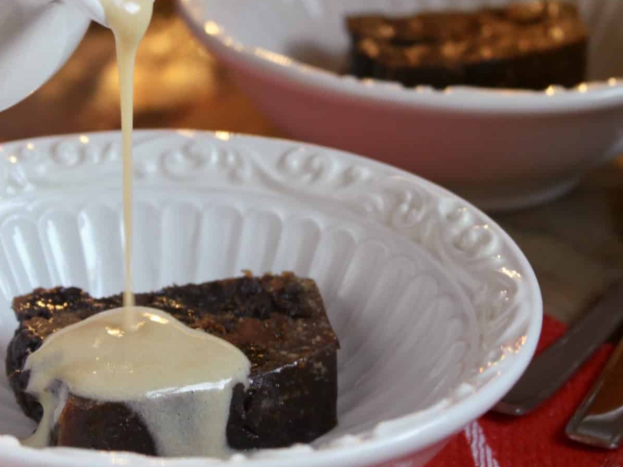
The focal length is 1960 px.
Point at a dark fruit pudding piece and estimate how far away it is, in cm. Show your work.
Position in the image: (219, 312)
Endpoints: (6, 363), (335, 359)
Size in the image = sqrt((335 - 6)**2 + (363 - 359)**2) = 329 px
Physical size ~ 7.8 cm
Distance = focal length * physical size / size in the image = 1960 * 7.8 / 329 = 46.5 cm
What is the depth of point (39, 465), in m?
0.381
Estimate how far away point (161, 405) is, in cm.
43.9
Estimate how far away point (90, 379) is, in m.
0.443
